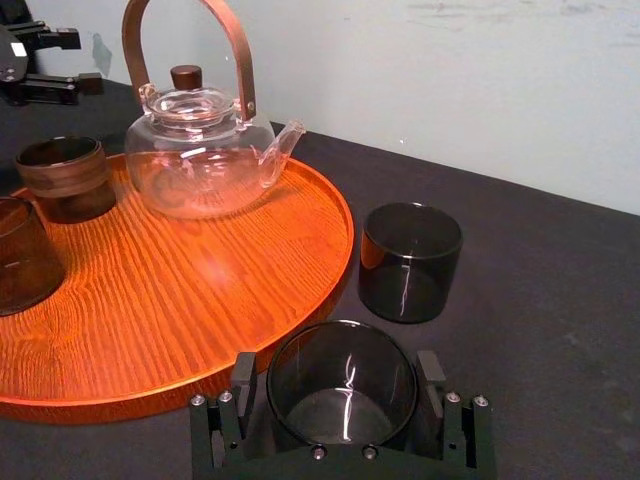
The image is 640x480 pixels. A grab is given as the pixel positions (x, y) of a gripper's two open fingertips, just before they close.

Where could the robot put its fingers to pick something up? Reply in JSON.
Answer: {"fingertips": [[346, 252], [470, 274]]}

